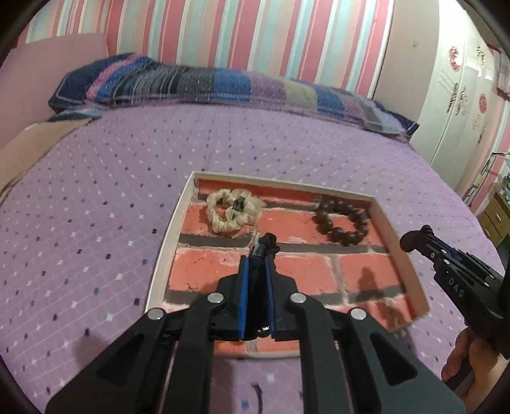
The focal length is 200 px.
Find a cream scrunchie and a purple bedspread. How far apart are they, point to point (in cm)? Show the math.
Cream scrunchie: at (252, 211), depth: about 26.4 cm
Purple bedspread: at (107, 182), depth: about 29.0 cm
Gap in the image plane: about 28.0 cm
Depth gap = 29.0 - 26.4 = 2.6 cm
Straight-line distance = sqrt(gap in the image plane^2 + depth gap^2) = sqrt(28.0^2 + 2.6^2) = 28.1 cm
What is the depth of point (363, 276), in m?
0.231
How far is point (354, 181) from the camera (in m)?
0.423
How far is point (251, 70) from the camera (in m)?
1.193
